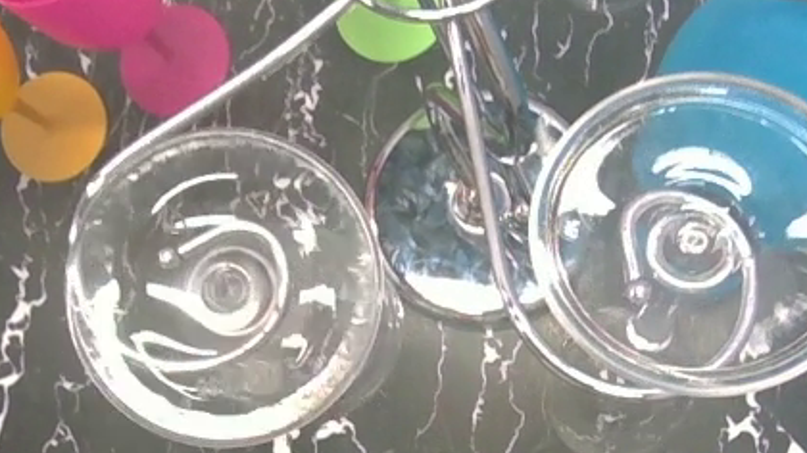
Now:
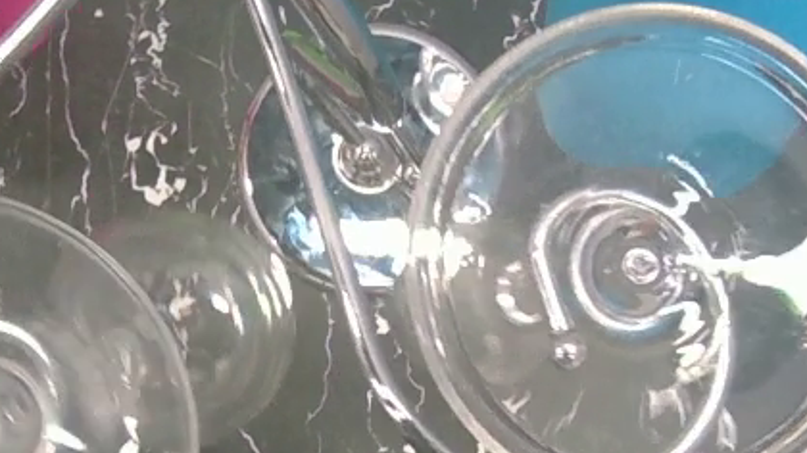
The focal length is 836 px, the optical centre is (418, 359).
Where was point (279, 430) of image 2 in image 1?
[390, 444]
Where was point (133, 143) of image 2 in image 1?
[282, 185]
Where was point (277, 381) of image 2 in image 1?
[392, 398]
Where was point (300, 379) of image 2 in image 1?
[413, 398]
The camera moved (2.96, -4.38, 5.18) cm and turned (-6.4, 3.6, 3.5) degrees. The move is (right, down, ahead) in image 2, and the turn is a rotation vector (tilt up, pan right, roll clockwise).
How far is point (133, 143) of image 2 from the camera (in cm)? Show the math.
Match in image 1: (282, 185)
Lens distortion: small
Without the rotation = (282, 185) rotated by (6.4, -3.6, -3.5) degrees = (209, 93)
Parallax in x = 209 − 133 = 76 px
Pixels from centre = 209 − 418 = -209 px
Depth = (focal length × move right − pixels from centre × move ahead) / parallax = (836 × 2.96 − (-209) × 5.18) / 76 = (2474.56 − (-1082.62)) / 76 = 3557.18 / 76 = 46.8 cm
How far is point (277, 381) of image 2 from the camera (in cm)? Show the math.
Match in image 1: (392, 398)
Lens distortion: small
Without the rotation = (392, 398) rotated by (6.4, -3.6, -3.5) degrees = (339, 308)
Parallax in y = 308 − 381 = -73 px
Pixels from centre = 308 − 359 = -51 px
Depth = (focal length × move down − pixels from centre × move ahead) / parallax = (836 × (-4.38) − (-51) × 5.18) / (-73) = (-3661.68 − (-264.18)) / (-73) = -3397.5 / (-73) = 46.5 cm
